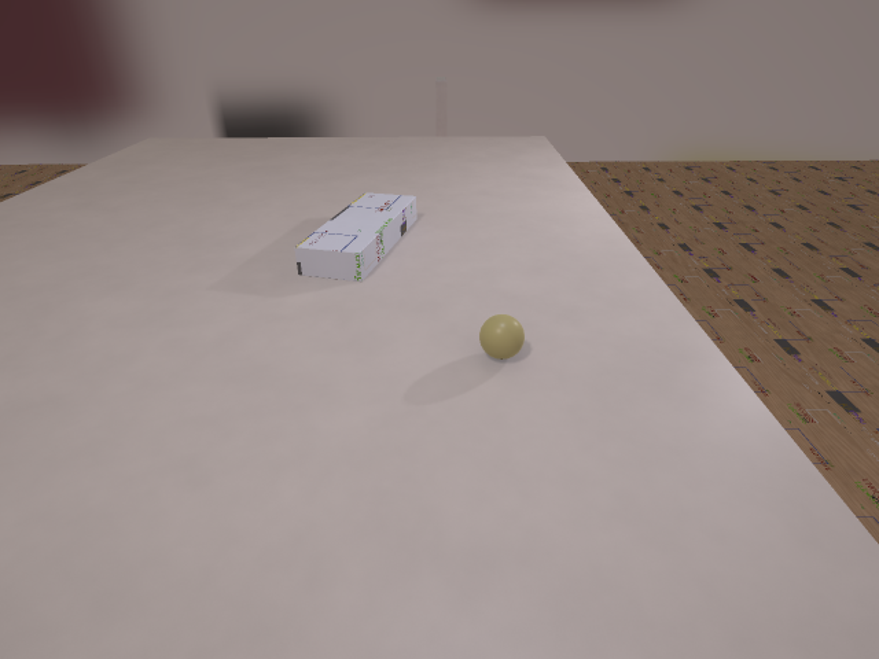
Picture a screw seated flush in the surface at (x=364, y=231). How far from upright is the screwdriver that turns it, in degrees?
0 degrees

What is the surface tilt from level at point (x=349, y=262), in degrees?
90 degrees

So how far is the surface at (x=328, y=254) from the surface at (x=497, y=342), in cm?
25.4cm

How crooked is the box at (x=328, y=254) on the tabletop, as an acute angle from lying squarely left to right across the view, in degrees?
76 degrees

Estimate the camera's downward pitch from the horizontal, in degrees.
30 degrees

